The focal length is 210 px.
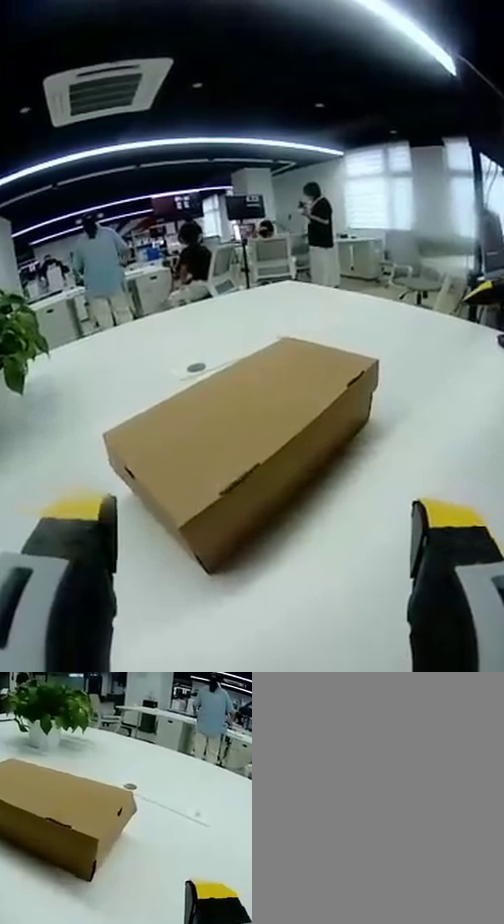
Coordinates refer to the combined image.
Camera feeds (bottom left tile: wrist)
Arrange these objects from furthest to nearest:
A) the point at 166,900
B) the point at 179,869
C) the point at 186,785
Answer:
the point at 186,785 > the point at 179,869 > the point at 166,900

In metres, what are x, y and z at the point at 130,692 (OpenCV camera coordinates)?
(0.275, -2.904, 5.423)

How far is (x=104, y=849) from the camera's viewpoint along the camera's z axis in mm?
305

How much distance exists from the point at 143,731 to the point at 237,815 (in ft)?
14.983

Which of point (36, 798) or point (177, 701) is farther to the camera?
point (177, 701)

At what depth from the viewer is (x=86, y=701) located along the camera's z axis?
2.586ft

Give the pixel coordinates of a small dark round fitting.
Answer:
[130,786]

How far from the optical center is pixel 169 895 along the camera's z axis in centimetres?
30.9

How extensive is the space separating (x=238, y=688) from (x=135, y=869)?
6.825 metres

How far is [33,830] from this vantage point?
29.4 centimetres

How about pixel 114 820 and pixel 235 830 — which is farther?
pixel 235 830

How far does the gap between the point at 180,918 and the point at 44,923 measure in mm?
191

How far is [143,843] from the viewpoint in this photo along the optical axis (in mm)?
411

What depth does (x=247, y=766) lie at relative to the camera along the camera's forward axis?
7.901ft

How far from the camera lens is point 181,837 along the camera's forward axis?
1.473 ft

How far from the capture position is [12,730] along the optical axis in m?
1.049

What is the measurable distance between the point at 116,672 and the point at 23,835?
6455 mm

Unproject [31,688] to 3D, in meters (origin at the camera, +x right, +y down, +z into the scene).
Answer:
(-0.319, -0.400, 0.635)
